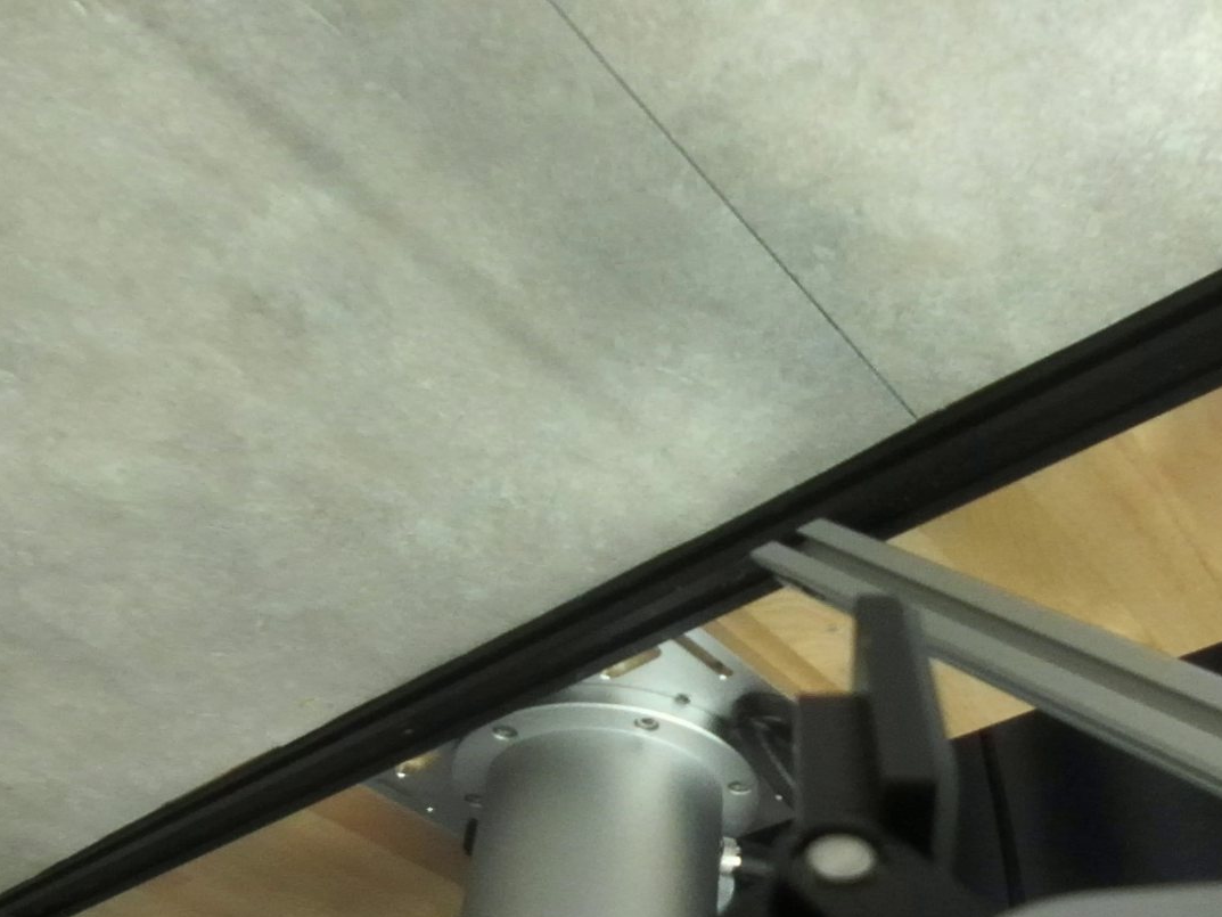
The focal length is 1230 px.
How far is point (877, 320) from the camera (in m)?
0.325
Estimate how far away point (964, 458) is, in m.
0.343
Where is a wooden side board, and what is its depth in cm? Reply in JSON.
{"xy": [1220, 500], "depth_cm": 36.8}
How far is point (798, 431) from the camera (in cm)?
35.7
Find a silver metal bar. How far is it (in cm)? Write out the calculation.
Location: (1129, 684)
Edge pixels: (1162, 767), (1201, 668)
Apparent size = √((1201 − 1162)² + (767 − 668)²) = 106 px
Real size ≈ 2.2 cm
Depth = focal length × real size ÷ apparent size = 1230 × 2.2 ÷ 106 = 25.5 cm
